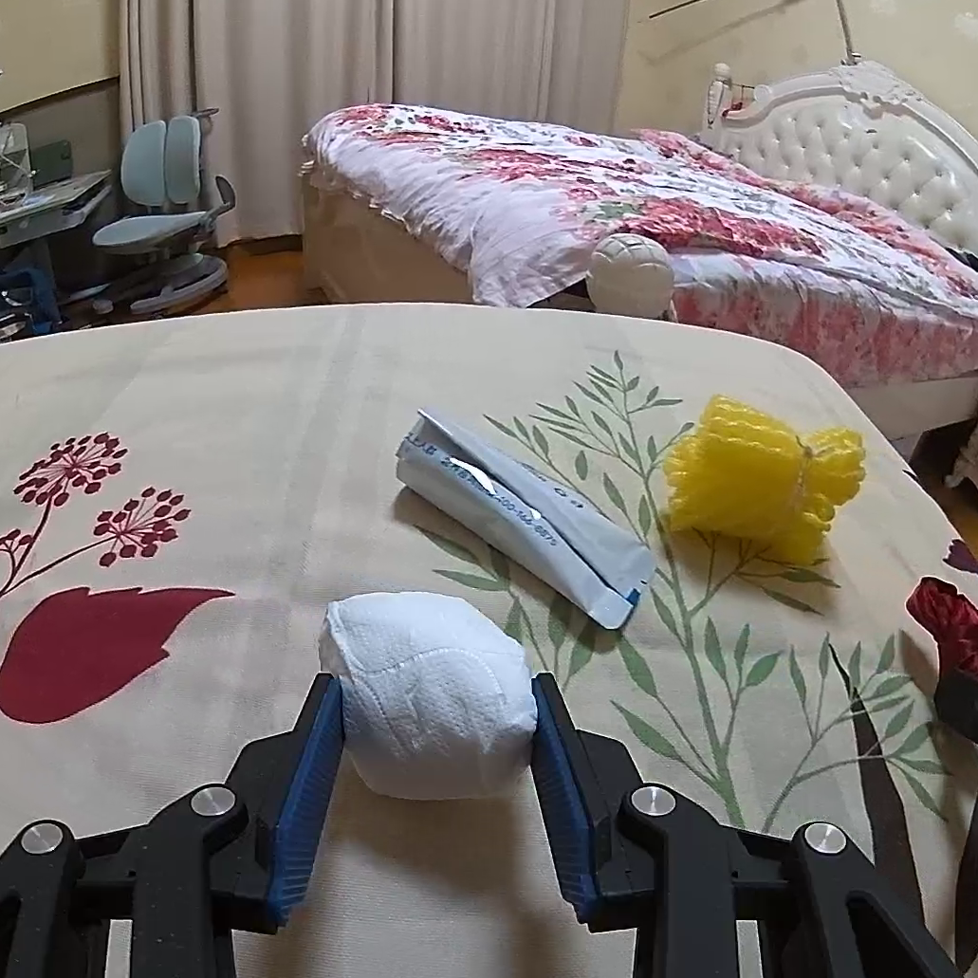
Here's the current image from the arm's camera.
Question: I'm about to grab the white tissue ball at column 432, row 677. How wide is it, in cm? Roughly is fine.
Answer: 4 centimeters

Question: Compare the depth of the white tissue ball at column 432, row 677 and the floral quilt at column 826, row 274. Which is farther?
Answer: the floral quilt

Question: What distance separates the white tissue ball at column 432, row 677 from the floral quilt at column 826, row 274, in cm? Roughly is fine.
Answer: 95 centimeters

